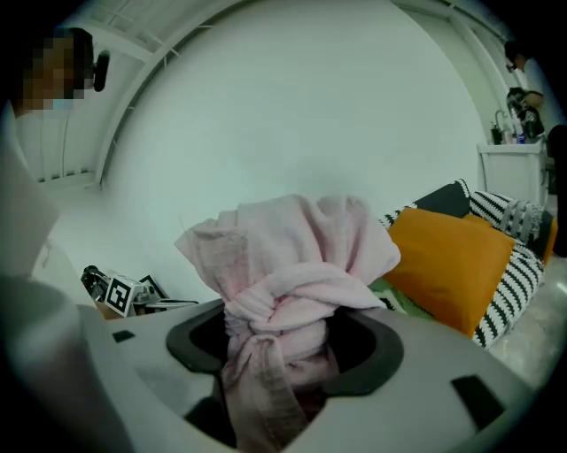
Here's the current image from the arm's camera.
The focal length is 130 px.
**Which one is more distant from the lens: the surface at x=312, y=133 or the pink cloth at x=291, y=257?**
The surface at x=312, y=133

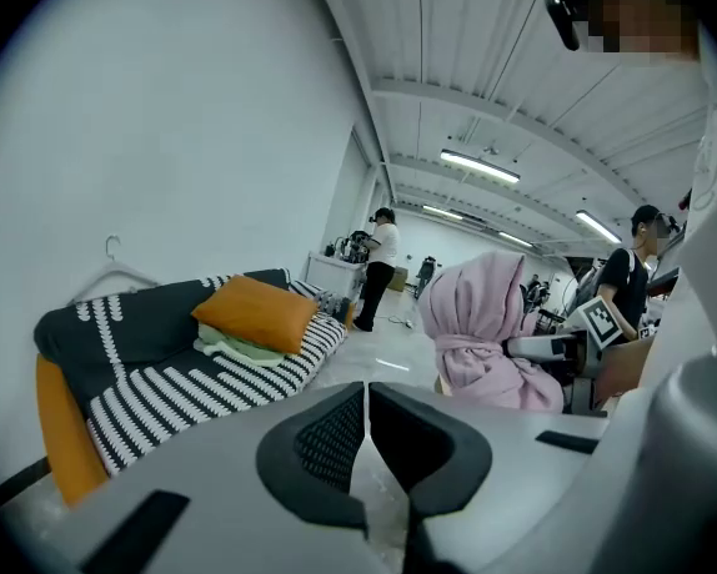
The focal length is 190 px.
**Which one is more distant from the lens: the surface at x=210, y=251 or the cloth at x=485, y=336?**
The surface at x=210, y=251

